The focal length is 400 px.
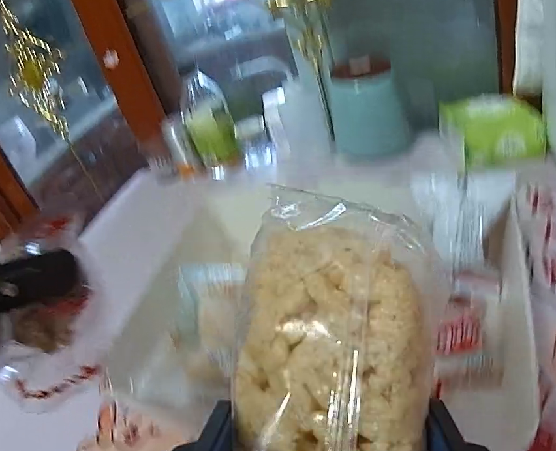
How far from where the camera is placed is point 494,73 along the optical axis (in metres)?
0.539

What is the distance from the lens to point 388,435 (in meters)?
0.092

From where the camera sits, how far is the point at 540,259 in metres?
0.337

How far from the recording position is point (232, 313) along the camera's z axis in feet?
0.998

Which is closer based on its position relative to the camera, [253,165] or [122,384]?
[122,384]

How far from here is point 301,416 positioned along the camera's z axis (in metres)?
0.098

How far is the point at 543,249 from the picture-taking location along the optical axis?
0.346 m

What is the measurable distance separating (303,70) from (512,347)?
539 millimetres

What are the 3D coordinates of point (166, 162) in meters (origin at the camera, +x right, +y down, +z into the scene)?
(-0.207, -0.121, 0.717)

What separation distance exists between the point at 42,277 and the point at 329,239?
0.111m

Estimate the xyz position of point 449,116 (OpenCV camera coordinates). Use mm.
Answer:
(223, -156, 491)

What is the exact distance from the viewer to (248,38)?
62.0cm

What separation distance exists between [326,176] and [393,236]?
1.488 ft

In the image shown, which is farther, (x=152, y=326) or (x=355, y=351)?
(x=152, y=326)

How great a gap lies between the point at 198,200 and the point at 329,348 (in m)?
0.553

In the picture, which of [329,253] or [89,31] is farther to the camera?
[89,31]

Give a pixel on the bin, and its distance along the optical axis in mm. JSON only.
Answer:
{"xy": [521, 339], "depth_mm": 211}

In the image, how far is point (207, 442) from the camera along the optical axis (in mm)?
89
